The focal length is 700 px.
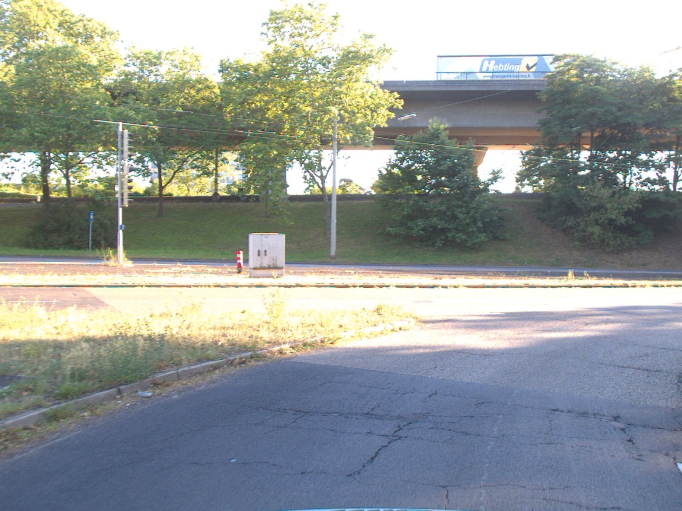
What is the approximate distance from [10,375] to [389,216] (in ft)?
171

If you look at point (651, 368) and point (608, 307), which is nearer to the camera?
point (651, 368)

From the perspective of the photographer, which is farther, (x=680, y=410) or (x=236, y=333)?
(x=236, y=333)

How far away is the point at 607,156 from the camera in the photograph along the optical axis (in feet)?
177

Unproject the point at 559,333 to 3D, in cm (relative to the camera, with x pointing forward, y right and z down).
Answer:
(1344, 421, 143)

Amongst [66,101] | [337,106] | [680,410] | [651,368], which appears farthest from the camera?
[337,106]

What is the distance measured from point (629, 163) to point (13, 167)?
42.6 meters

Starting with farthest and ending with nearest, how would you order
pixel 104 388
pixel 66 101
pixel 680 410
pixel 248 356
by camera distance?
pixel 66 101
pixel 248 356
pixel 680 410
pixel 104 388

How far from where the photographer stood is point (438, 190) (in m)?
57.8

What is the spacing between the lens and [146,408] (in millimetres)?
6538

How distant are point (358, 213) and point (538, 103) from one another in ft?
68.5

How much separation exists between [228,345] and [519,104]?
61.2 meters

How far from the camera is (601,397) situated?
25.1 ft

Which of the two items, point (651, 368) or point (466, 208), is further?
point (466, 208)

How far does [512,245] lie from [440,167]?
8.39 m

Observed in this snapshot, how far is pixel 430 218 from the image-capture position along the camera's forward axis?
169 ft

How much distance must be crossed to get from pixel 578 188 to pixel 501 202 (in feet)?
27.1

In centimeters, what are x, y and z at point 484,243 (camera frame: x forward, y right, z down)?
(5341, 1100, -85)

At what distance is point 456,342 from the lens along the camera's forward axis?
11.7 m

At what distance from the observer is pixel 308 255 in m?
49.1

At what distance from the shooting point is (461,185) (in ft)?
169

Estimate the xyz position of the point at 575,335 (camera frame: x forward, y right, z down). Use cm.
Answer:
(1313, 441, 144)

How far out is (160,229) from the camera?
54.6m
